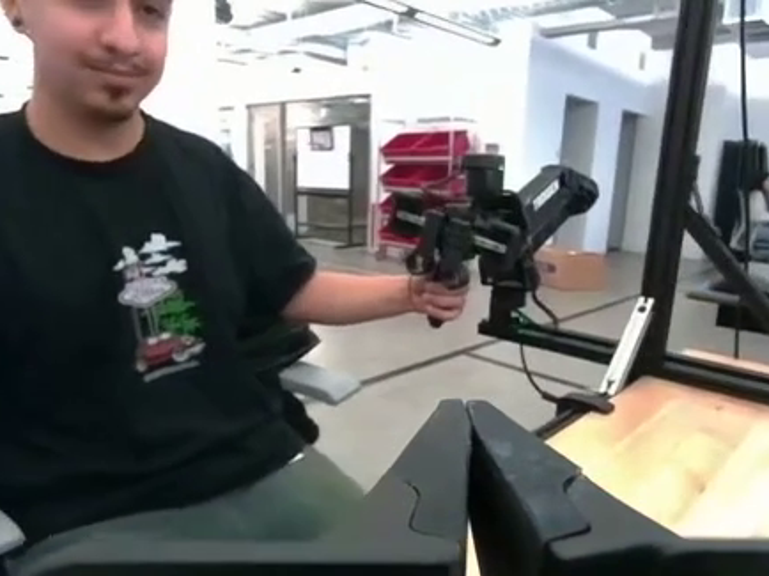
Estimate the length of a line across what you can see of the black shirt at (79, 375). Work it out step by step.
True size ≈ 37.9 cm
Endpoints: (70, 527), (93, 163)
Apparent size = √((93 − 70)² + (527 − 163)²) = 365 px
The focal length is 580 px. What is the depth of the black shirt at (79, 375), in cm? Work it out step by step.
Distance = focal length × true size / apparent size = 580 × 37.9 / 365 = 60.2 cm
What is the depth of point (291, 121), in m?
5.36
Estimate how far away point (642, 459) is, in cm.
55.4
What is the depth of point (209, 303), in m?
0.68
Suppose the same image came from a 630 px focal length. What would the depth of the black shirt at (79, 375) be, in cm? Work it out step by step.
Distance = focal length × true size / apparent size = 630 × 37.9 / 365 = 65.4 cm
